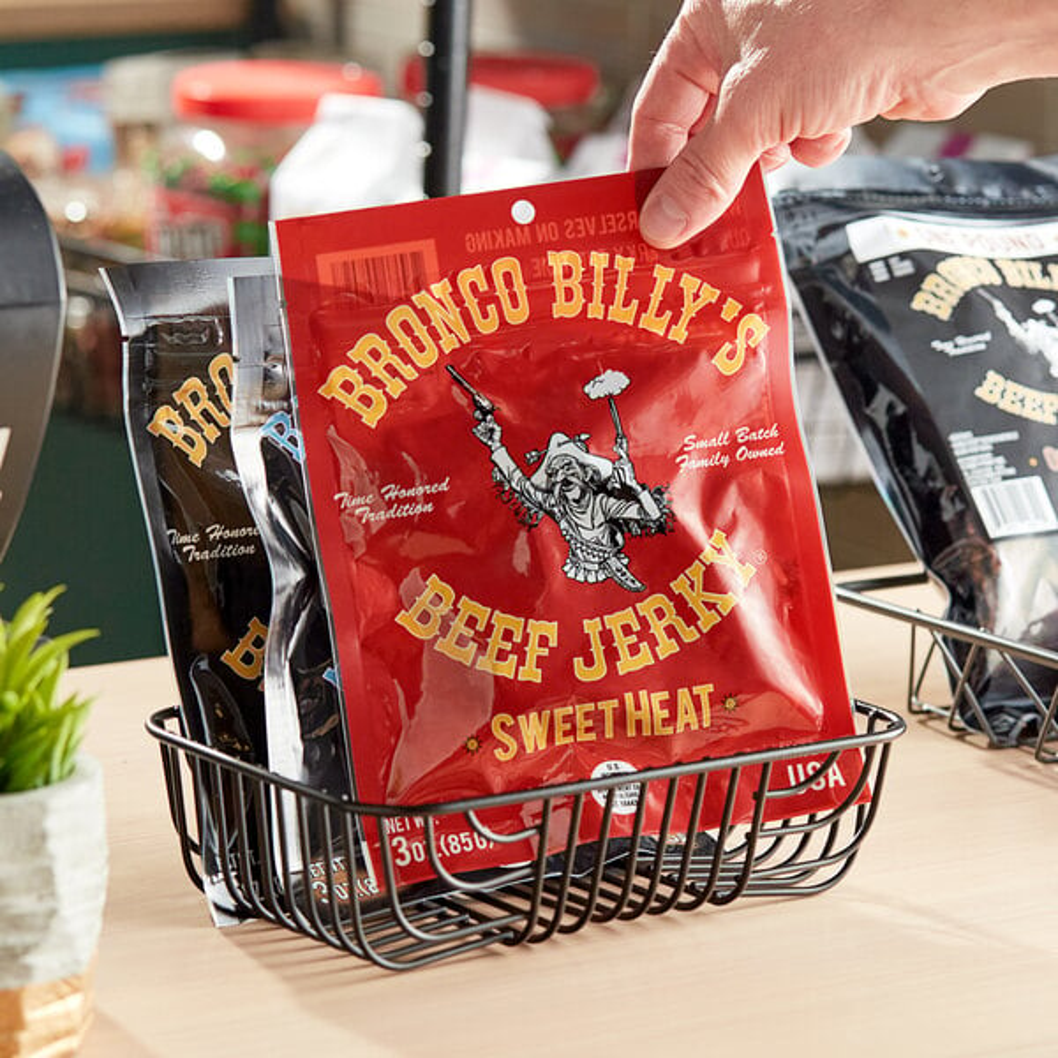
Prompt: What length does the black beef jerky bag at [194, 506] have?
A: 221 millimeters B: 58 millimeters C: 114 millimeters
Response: A

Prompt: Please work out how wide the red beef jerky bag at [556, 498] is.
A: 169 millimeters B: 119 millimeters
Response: A

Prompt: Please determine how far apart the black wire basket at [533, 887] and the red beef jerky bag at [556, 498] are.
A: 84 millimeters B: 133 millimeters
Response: B

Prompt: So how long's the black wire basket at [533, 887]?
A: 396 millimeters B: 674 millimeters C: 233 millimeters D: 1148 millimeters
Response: C

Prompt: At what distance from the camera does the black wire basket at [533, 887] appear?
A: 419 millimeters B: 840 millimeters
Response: B

